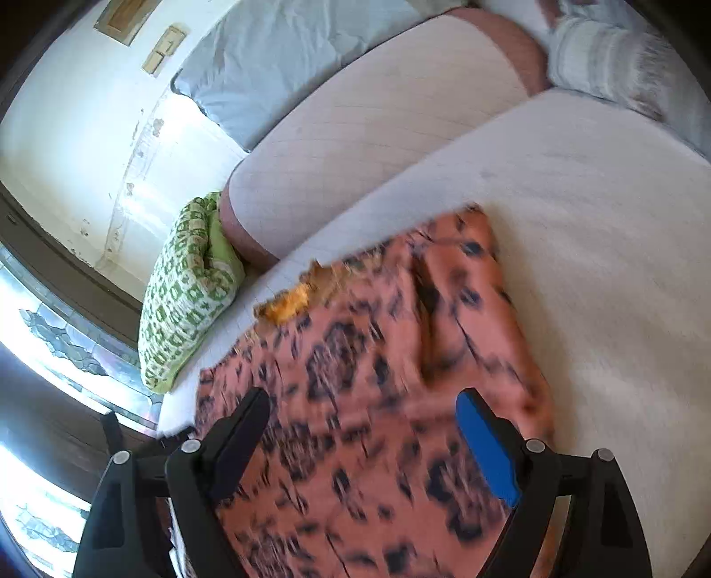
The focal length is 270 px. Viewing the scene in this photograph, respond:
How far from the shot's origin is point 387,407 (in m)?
0.198

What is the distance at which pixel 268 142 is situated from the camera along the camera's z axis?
1.559ft

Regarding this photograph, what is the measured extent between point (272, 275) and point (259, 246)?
9.5 cm

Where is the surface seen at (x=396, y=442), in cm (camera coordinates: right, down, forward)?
(2.6, 9.2, 17.9)

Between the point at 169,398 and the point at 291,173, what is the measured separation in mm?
711

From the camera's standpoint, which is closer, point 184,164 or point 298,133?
point 298,133

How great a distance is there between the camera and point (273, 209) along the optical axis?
514 millimetres

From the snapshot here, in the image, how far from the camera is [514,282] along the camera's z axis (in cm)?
19.0

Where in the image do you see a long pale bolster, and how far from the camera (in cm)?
[378, 147], 41.0 cm

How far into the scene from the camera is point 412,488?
0.151 meters

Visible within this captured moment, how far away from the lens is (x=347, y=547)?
5.91 inches

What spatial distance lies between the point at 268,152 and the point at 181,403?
2.015 feet

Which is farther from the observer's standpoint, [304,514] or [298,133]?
[298,133]

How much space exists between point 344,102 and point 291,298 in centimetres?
36.2

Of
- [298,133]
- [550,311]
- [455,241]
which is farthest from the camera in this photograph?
[298,133]

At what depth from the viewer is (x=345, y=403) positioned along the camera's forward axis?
22.4 centimetres

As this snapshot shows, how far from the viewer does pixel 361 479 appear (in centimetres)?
17.8

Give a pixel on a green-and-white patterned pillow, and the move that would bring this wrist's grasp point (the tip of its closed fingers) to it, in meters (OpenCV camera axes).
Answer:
(187, 289), offset (-0.375, -0.087, 0.382)

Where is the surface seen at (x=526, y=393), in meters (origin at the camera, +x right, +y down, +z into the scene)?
(0.095, 0.046, 0.131)

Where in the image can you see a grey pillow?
(285, 67)

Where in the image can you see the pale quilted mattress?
(600, 249)
